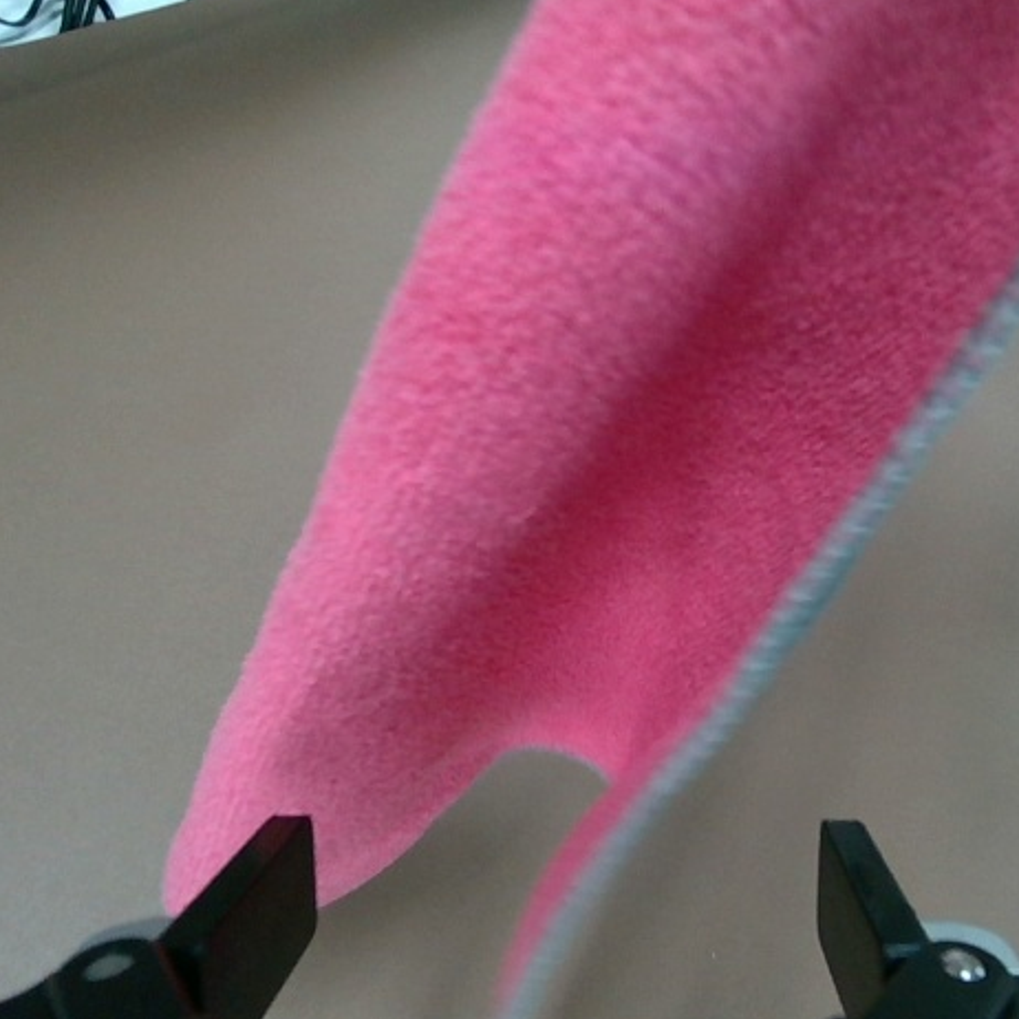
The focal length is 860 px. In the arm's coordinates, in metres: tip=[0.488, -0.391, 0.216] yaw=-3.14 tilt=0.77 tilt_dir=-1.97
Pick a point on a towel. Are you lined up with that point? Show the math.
Towel: pixel (684, 417)
Where the gripper would land if lowered vertically: (403, 976)
Gap right in the image ≈ 0.003 m
Gap up in the image ≈ 0.063 m
Image right, in the arm's axes = (cos(yaw), sin(yaw)) = (cos(-3.14), sin(-3.14)) = (-1.000, -0.002)
Image up, in the arm's axes = (-sin(yaw), cos(yaw)) = (0.002, -1.000)
Move = gap right × image right + gap up × image up = 0.003 × (-1.000, -0.002) + 0.063 × (0.002, -1.000) = (-0.003, -0.063) m
Target = tip + move = (0.488, -0.391) + (-0.003, -0.063) = (0.485, -0.454) m
Distance to move = √((-0.003)² + (-0.063)²) = 0.063 m
Lined up (within 0.02 m)? 0.063 ≥ 0.02, so no
